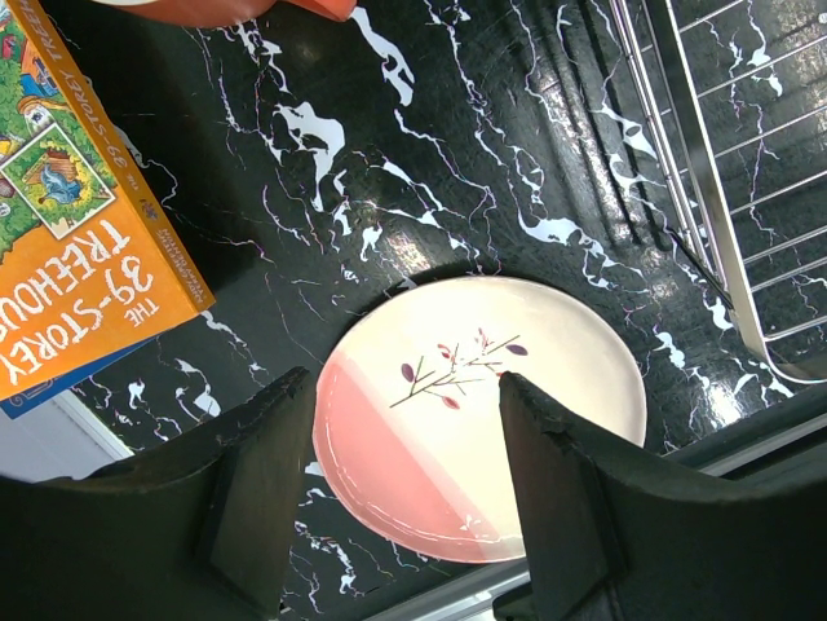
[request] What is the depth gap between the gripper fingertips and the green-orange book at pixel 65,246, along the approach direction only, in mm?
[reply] That'd be 95 mm.
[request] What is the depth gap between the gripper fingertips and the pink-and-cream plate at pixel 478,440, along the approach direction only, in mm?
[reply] That'd be 68 mm.
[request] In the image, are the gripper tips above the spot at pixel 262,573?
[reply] Yep.
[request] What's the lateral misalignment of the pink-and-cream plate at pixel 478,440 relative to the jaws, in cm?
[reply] Around 4.2 cm right.
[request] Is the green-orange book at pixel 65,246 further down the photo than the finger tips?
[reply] Nope.
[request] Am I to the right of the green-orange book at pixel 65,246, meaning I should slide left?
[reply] yep
